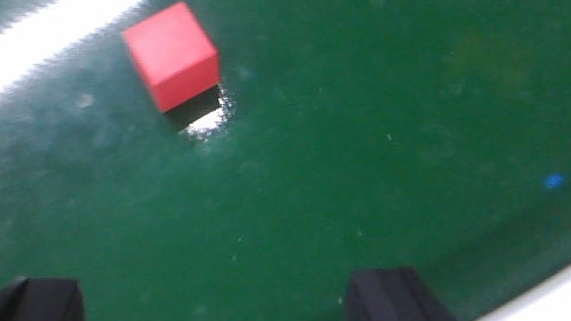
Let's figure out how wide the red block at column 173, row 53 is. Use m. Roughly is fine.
roughly 0.04 metres

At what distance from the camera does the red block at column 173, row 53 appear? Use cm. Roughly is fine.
Close to 29 centimetres.

